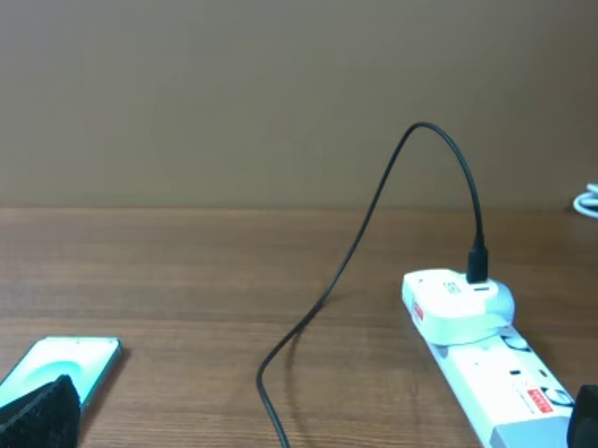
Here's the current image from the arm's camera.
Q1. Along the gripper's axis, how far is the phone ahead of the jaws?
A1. 227 mm

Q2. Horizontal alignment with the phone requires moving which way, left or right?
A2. left

